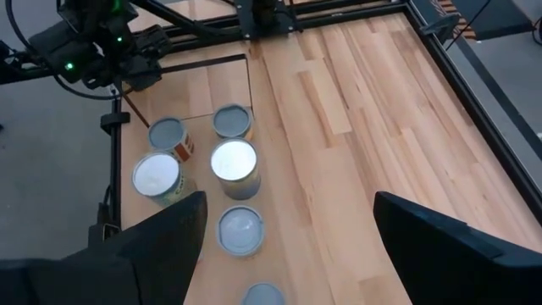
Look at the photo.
<question>What depth would a depth sensor at the camera report for the spot at column 511, row 55?</question>
<answer>About 174.1 centimeters</answer>
<question>Distance to the spot at column 525, row 137 exceeds distance to the spot at column 325, row 62 by how much?</question>
<answer>About 84.7 centimeters</answer>
<question>i need the depth for the spot at column 211, row 19</question>
<answer>About 69.6 centimeters</answer>
<question>depth of the spot at column 174, row 236</question>
<answer>About 7.7 centimeters</answer>
